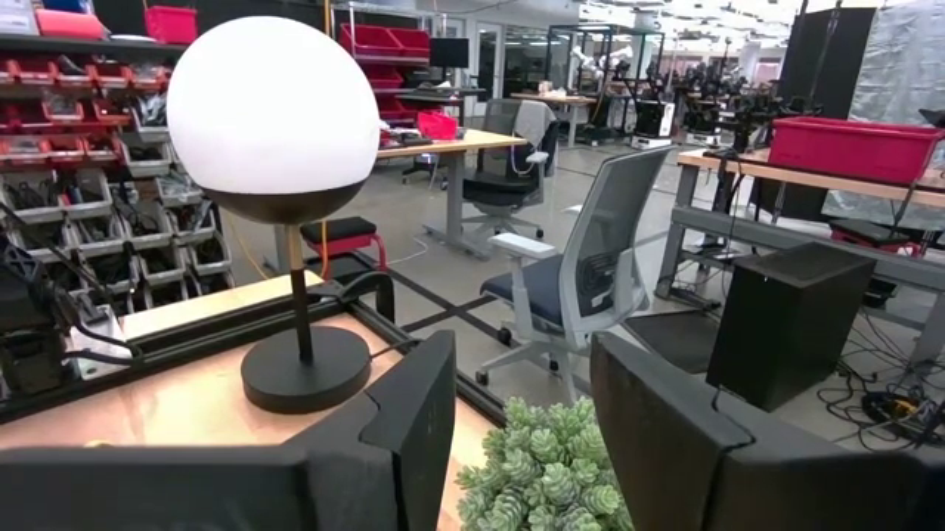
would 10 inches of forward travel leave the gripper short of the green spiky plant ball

no

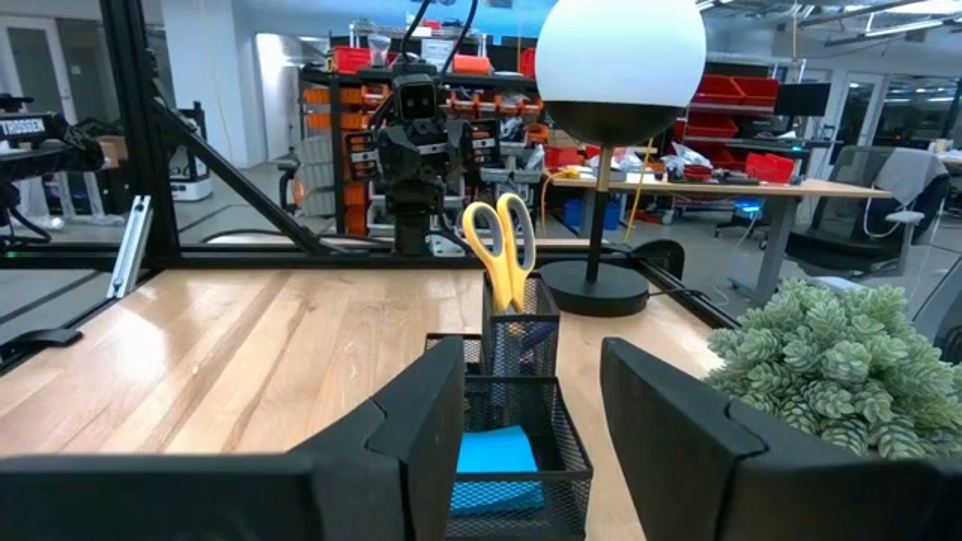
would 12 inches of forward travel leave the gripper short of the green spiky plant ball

no

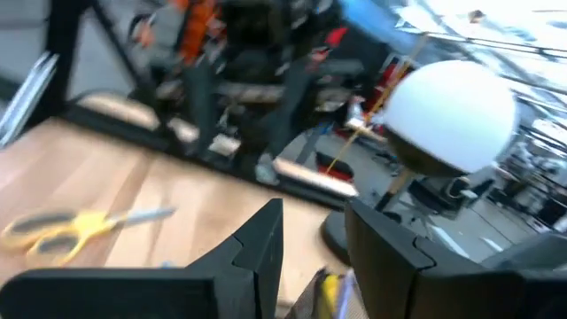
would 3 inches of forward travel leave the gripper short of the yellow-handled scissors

yes

